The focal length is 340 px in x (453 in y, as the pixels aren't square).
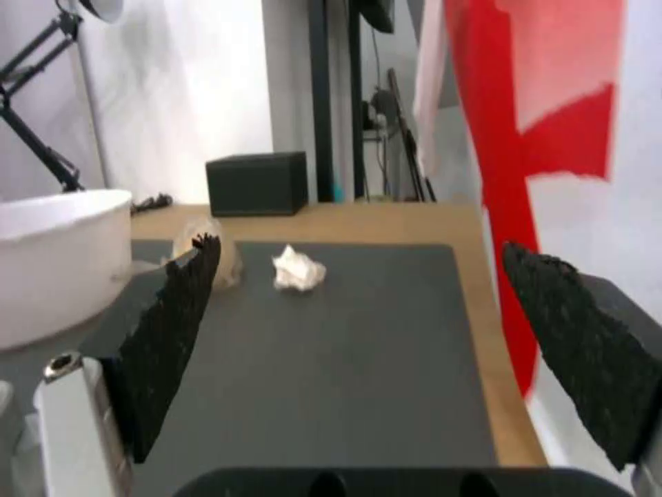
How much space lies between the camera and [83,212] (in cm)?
50.4

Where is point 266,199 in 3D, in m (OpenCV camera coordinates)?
(-0.141, -0.080, 0.734)

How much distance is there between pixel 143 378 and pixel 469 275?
449mm

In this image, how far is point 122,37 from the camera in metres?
0.87

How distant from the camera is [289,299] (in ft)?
1.43

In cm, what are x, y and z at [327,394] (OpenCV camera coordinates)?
(-0.4, 9.4, 28.9)

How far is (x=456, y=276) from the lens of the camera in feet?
1.50

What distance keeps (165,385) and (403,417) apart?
0.676 ft

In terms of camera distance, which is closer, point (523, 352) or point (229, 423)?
point (523, 352)

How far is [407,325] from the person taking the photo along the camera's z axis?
0.37 metres

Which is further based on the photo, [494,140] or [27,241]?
[27,241]

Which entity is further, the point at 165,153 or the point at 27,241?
the point at 165,153

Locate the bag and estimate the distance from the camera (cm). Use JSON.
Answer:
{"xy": [551, 138], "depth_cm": 17.4}

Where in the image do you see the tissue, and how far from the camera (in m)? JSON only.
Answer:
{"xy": [298, 271], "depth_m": 0.438}

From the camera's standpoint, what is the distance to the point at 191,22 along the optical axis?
81.2 centimetres

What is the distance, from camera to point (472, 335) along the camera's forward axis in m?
0.34

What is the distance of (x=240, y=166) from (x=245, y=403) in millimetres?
514

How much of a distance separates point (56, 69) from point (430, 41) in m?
1.08

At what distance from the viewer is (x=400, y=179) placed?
288.9cm
